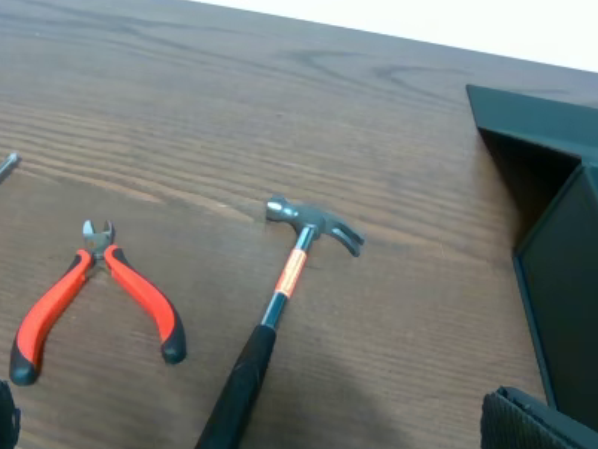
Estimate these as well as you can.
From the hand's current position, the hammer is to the right.
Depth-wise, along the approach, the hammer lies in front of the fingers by two hundred sixteen millimetres.
